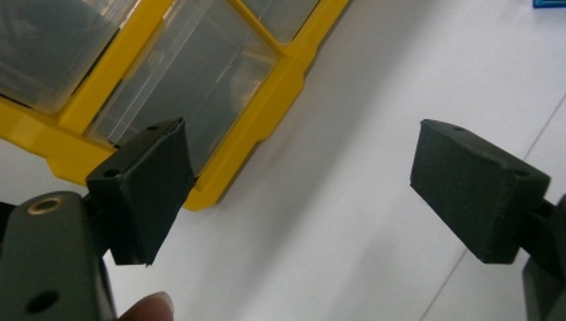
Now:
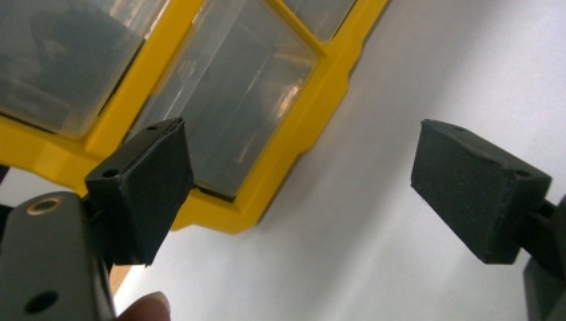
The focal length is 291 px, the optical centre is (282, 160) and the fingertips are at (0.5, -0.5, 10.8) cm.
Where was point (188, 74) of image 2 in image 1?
[157, 63]
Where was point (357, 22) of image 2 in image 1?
[312, 28]
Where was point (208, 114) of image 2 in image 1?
[176, 101]
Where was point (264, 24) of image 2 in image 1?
[230, 24]
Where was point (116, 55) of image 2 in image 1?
[90, 39]
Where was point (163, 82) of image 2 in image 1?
[134, 69]
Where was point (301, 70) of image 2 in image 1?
[262, 67]
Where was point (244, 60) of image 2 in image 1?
[211, 55]
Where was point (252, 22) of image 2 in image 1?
[222, 21]
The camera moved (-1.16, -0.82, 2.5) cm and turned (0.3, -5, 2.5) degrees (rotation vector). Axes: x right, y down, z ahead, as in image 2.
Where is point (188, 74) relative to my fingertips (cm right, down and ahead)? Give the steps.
In image 1: (157, 63)
Lens distortion: small
Corrected for the turn = (157, 63) rotated by (-0.3, 5, -2.5) degrees = (182, 73)
Shift in x = 182 - 188 = -6 px, too small to triangulate
Depth ~ 14.8 cm
Right of the camera = (x - centre x) * depth / focal length = (188 - 282) * 14.8 / 291 = -4.8 cm
Down from the camera = (y - centre y) * depth / focal length = (74 - 160) * 14.8 / 291 = -4.4 cm
Offset = (right, down, depth) - fingertips = (-4.8, -4.4, 14.8) - (0.5, -0.5, 10.8) = (-5.3, -3.9, 4.0) cm
Between the fingers? no
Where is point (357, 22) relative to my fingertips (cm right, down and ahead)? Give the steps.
In image 1: (312, 28)
Lens distortion: small
Corrected for the turn = (312, 28) rotated by (-0.3, 5, -2.5) degrees = (332, 27)
Shift in x = 332 - 357 = -25 px
Pixels from centre = 332 - 282 = 50 px
Depth = (focal length * move right - pixels from centre * move ahead) / shift = (291 * (-1.16) - 50 * 2.5) / (-25) = (-337.56 - 125) / (-25) = -462.56 / (-25) = 18.5 cm
Right of the camera = (x - centre x) * depth / focal length = (357 - 282) * 18.5 / 291 = 4.8 cm
Down from the camera = (y - centre y) * depth / focal length = (22 - 160) * 18.5 / 291 = -8.8 cm
Offset = (right, down, depth) - fingertips = (4.8, -8.8, 18.5) - (0.5, -0.5, 10.8) = (4.3, -8.3, 7.7) cm
Between the fingers? no
